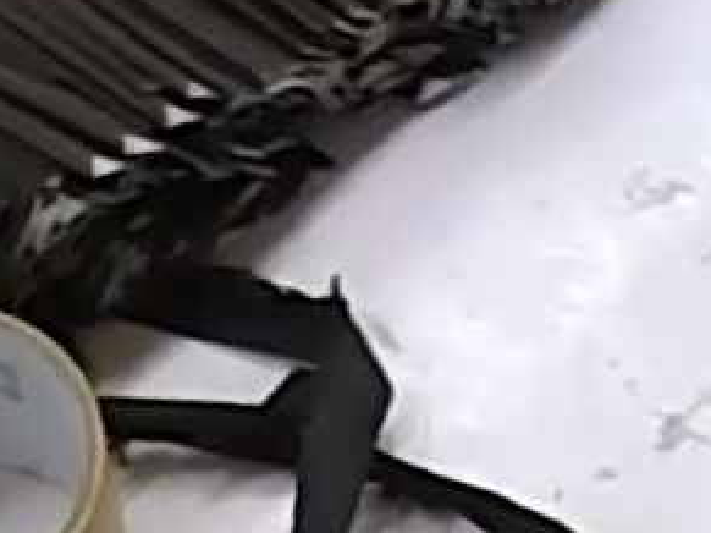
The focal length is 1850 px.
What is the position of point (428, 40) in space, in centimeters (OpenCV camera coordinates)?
(2.0, -6.2, 51.4)

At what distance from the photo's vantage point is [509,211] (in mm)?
493

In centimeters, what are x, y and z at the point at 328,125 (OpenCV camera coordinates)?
(-0.7, -3.8, 50.7)

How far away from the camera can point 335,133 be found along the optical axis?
0.508 metres

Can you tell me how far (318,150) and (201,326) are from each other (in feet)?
0.216

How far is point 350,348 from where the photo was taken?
1.480ft

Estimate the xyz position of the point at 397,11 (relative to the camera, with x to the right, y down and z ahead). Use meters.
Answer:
(0.011, -0.069, 0.501)

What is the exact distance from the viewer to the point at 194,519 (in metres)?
0.438

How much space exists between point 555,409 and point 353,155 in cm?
9.7

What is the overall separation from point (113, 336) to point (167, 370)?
1.7 centimetres

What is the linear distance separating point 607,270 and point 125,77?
0.435ft

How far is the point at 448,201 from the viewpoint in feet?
1.621

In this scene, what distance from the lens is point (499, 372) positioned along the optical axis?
460mm

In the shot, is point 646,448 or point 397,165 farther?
point 397,165

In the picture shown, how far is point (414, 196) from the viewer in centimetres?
49.5

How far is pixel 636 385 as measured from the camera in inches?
17.98

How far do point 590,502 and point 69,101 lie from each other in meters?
0.160

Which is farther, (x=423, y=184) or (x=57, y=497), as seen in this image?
(x=423, y=184)

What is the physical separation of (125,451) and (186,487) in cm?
1.8

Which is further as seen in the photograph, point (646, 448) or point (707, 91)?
point (707, 91)

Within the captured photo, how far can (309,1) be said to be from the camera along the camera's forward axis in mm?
493
